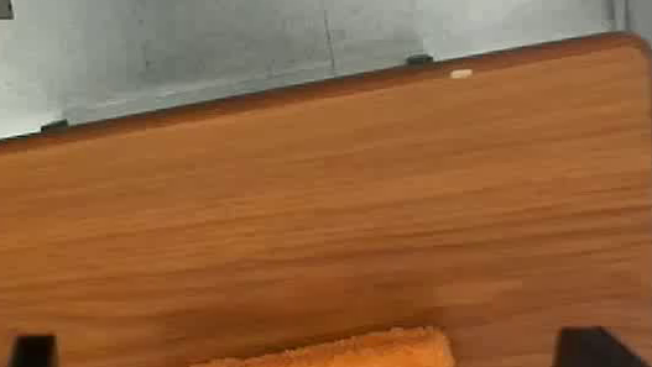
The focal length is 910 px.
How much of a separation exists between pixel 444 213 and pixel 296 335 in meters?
0.112

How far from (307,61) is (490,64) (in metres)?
0.750

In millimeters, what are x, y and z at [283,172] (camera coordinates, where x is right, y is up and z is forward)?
(-25, 6, 531)

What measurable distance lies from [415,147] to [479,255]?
7.2 centimetres

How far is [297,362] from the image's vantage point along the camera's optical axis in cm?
52.5

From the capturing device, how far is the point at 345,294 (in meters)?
0.546

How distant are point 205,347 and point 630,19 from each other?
0.775 meters

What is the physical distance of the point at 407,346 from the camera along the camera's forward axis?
527mm

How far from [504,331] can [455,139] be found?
11.7 cm

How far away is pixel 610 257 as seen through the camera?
54.2 centimetres

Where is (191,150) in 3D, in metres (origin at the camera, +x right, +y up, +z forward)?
(-0.079, 0.020, 0.529)

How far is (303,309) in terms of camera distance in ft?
1.796

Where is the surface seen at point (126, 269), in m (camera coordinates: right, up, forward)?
(-0.121, -0.052, 0.543)

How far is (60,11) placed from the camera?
4.090 ft

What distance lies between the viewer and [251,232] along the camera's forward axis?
538 mm

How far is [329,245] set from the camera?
0.540 metres

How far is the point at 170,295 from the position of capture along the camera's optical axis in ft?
1.791

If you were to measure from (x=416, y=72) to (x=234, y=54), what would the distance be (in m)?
0.757
